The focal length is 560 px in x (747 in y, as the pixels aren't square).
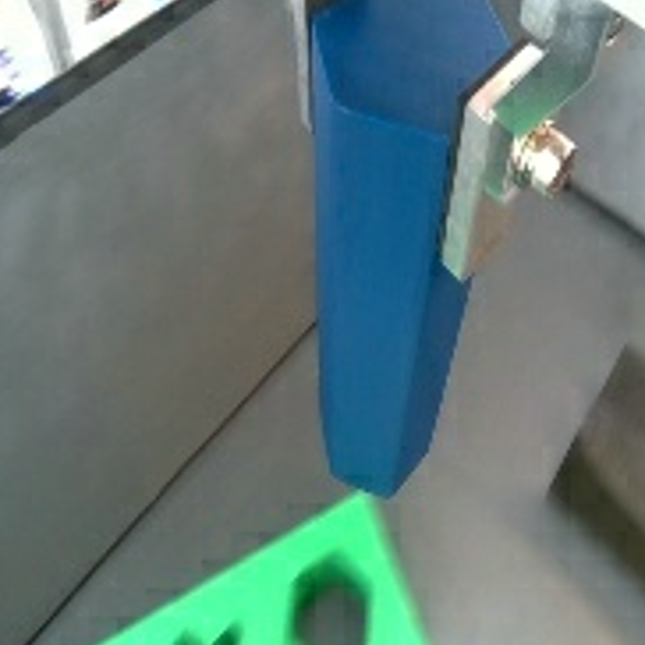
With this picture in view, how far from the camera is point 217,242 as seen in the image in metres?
0.438

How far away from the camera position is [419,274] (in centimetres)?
14.0

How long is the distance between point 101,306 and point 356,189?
0.315 meters

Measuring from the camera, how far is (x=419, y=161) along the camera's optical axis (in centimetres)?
11.8

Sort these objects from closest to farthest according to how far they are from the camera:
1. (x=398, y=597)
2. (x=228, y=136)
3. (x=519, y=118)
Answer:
(x=519, y=118) → (x=398, y=597) → (x=228, y=136)

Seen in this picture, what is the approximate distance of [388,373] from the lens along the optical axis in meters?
0.171

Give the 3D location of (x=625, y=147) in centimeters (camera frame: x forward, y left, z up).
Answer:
(50.2, -28.9, 12.5)

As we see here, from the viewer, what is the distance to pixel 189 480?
43.4 cm

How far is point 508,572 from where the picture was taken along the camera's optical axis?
15.27 inches

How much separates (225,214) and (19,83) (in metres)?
0.295

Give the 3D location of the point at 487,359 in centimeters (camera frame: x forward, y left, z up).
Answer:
(46.2, -13.9, -2.3)

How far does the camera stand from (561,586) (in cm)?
38.1

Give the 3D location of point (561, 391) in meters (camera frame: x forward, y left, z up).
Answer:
(0.444, -0.196, -0.042)

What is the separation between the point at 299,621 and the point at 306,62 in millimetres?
310

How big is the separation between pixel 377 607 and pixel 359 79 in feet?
0.899

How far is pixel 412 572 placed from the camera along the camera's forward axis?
0.393 meters

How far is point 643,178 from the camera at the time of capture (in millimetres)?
495

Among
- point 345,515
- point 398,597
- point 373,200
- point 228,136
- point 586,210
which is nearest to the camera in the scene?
point 373,200

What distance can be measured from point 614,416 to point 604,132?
21.7 centimetres

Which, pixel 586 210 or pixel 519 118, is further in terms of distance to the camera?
pixel 586 210

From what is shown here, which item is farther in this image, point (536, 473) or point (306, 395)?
point (306, 395)
